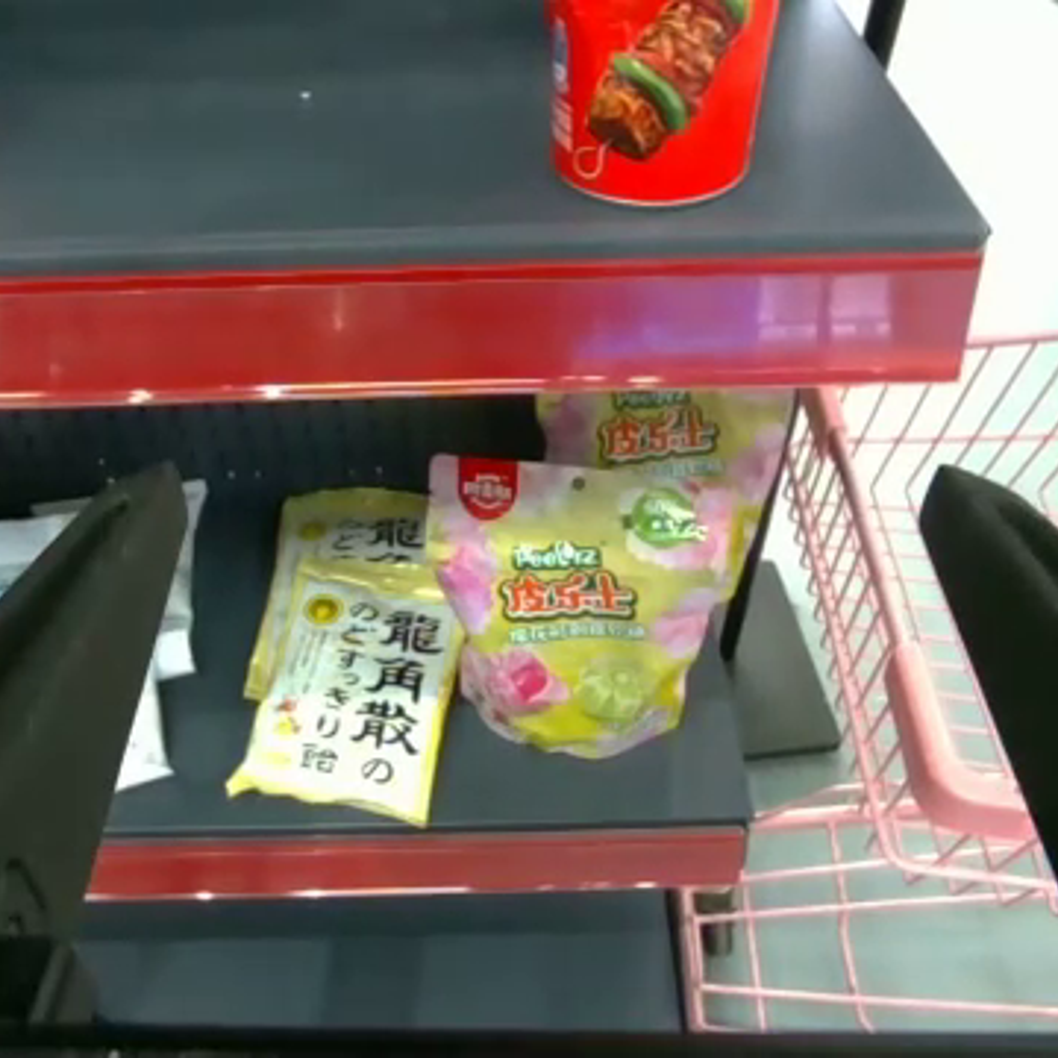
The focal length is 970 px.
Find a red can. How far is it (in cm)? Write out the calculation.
Position in the image: (659, 60)
Edge pixels: (556, 102), (759, 102)
Span in pixels = 759 - 556 = 203 px
True span ≈ 6.1 cm
Distance = focal length × true span / span in pixels = 970 × 6.1 / 203 = 29.1 cm
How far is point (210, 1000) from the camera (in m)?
0.907
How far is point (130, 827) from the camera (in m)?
0.613
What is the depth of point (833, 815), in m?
1.000
